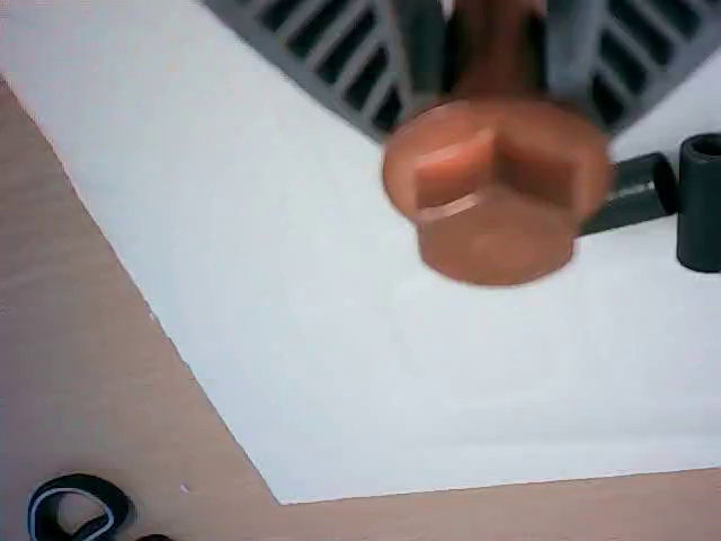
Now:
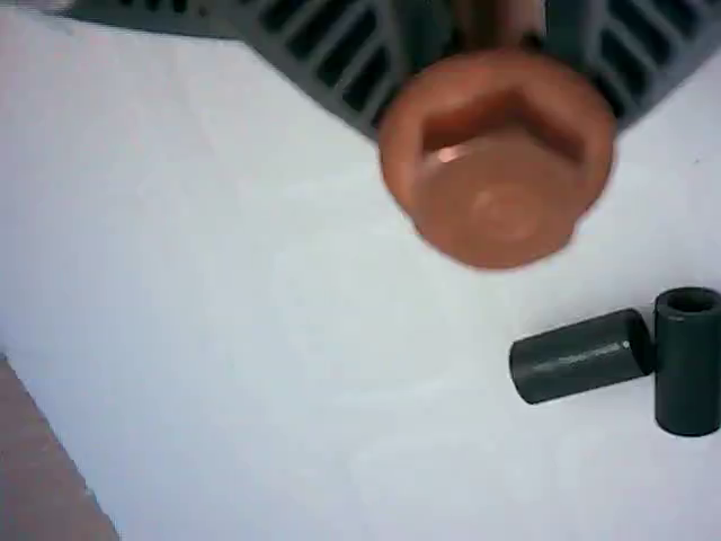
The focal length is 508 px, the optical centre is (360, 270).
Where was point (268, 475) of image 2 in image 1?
out of view
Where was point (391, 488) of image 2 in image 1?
out of view
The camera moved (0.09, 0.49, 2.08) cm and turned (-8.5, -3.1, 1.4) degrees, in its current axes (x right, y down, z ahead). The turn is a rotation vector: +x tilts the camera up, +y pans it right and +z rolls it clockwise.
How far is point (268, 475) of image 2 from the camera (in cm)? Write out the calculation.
In image 1: out of view, so can't triangulate
Depth: about 23.0 cm
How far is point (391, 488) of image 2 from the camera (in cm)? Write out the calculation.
In image 1: out of view, so can't triangulate
Depth: about 23.8 cm
